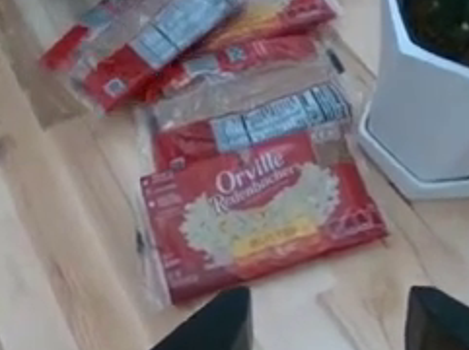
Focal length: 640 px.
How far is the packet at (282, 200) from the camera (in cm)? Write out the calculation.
Physical span ≈ 16.2 cm
Endpoints: (143, 246), (358, 176)
Apparent span = √((358 − 143)² + (246 − 176)²) = 226 px
Distance = focal length × physical span / apparent span = 640 × 16.2 / 226 = 45.9 cm
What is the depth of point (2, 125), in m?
0.51
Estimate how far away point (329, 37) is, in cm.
56.3
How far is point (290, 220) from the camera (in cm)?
44.7
